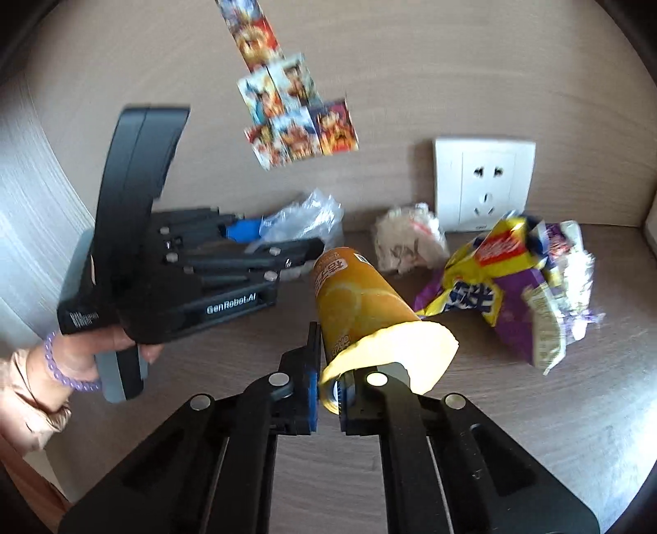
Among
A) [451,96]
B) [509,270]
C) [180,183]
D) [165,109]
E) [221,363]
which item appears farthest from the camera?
[180,183]

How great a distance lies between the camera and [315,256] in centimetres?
18.4

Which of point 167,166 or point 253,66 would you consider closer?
point 167,166

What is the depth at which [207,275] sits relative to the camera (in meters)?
0.118

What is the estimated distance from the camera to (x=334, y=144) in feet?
0.567

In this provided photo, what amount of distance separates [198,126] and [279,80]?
84 millimetres

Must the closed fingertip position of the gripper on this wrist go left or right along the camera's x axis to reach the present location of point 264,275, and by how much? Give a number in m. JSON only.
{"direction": "left", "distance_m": 0.035}

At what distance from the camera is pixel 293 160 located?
0.619 feet

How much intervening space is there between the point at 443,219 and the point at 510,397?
0.146m

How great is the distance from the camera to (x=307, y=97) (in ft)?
0.480

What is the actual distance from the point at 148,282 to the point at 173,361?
13.0cm

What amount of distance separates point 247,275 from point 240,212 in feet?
0.442

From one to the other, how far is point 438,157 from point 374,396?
158 mm

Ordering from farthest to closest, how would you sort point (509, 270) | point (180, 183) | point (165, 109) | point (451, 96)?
point (180, 183)
point (451, 96)
point (509, 270)
point (165, 109)

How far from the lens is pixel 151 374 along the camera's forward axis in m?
0.181

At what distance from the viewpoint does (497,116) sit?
12.3 centimetres

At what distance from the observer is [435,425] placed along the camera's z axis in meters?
0.062

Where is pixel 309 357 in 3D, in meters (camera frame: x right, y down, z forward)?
(-0.007, 0.034, 0.092)

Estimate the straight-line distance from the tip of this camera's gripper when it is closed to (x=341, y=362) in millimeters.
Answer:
47

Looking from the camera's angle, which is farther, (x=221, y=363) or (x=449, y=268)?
(x=221, y=363)

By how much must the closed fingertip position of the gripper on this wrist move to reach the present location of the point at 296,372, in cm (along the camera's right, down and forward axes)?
(-1.2, 0.0, -4.5)

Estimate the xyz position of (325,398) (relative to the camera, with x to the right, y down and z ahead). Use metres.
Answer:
(-0.001, 0.049, 0.088)

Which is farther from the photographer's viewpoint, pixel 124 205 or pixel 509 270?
pixel 509 270

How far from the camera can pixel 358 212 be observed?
0.218 meters

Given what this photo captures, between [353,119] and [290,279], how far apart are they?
0.138 m

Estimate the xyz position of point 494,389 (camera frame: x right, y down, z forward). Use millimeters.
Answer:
(98, 70, 111)

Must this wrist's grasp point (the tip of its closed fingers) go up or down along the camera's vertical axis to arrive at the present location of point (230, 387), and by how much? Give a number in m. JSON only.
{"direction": "down", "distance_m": 0.049}
